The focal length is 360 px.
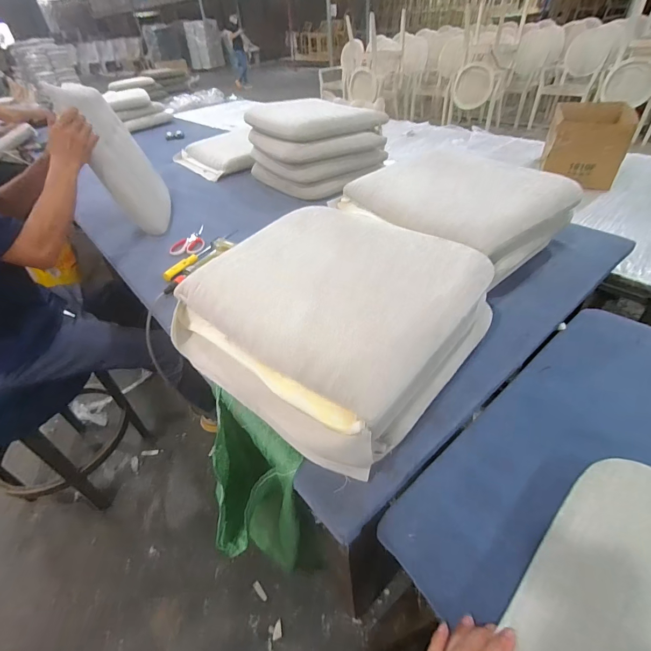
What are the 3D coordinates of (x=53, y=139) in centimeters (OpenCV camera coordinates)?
(-65.1, -44.6, 85.5)

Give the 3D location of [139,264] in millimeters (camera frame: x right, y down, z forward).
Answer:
(-534, -173, 1022)

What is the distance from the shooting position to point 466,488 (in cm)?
53.8

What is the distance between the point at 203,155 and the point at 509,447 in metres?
1.676

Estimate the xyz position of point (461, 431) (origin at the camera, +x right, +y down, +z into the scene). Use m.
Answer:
(0.230, 0.179, 0.603)

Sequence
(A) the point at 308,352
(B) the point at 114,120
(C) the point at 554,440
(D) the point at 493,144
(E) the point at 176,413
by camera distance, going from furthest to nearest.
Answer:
(D) the point at 493,144
(E) the point at 176,413
(B) the point at 114,120
(C) the point at 554,440
(A) the point at 308,352

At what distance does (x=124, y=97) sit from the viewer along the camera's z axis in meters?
2.140

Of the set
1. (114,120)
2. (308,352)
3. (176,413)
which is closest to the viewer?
(308,352)

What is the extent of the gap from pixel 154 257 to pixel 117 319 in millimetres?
344

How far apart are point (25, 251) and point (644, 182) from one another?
2.114 metres

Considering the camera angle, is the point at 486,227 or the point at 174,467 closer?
the point at 486,227

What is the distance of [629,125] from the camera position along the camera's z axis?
1.431m

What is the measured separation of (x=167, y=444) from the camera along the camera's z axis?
1.416 metres

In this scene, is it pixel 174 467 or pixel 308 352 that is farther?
pixel 174 467

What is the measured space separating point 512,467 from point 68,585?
133.7cm

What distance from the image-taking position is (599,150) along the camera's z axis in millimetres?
1410

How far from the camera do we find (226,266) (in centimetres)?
62.5

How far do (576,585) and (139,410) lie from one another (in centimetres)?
162.0

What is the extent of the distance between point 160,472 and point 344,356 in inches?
47.68

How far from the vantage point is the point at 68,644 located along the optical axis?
3.200 feet

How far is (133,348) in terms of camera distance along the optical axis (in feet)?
3.501

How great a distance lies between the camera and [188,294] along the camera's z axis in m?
0.622

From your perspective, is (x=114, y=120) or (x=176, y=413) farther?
(x=176, y=413)
